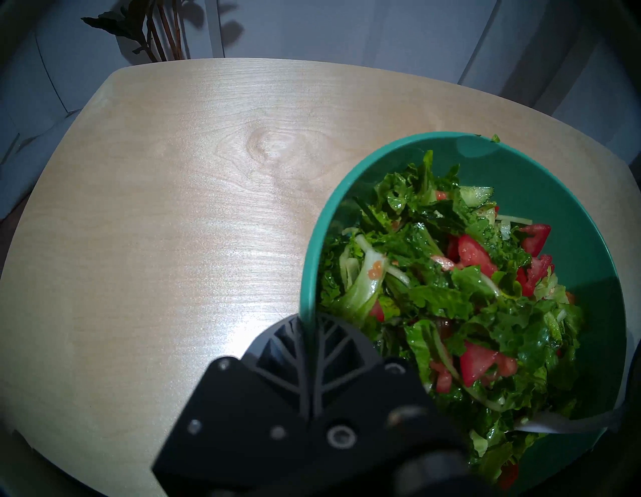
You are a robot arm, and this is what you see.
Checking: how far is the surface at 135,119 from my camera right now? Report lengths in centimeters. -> about 25cm
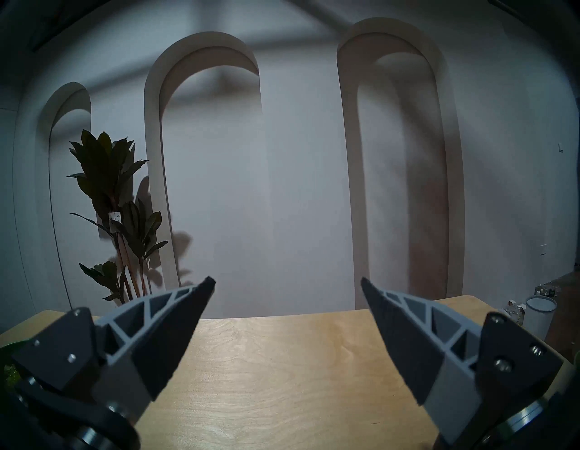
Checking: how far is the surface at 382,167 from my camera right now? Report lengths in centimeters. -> about 151cm
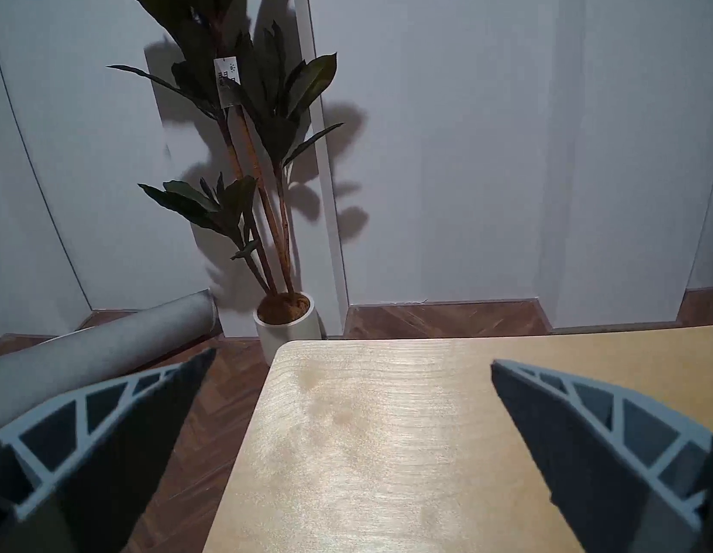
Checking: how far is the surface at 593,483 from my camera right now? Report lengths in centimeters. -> about 7cm
